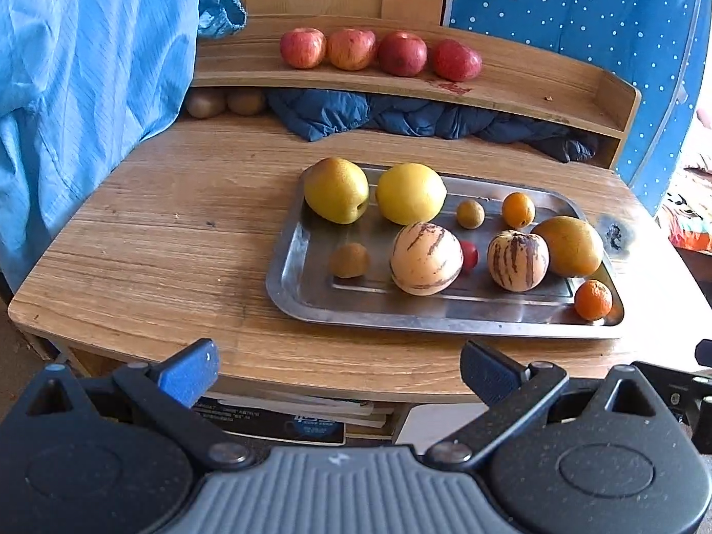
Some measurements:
Query: If the image is rotated 180 degrees, which side of the orange fruit at 593,298 does the pear at 335,185 end up on: left or right?
Result: Right.
Query: In which direction, leftward or rightward from the camera, would a sideways sweep of the small round brown fruit at 349,261 bring it into contact with the orange fruit at 593,298?
Result: Rightward.
Query: Suppose a drawer is sized exactly for the small round brown fruit at 349,261. Could the pear at 335,185 go in it?
Result: No.
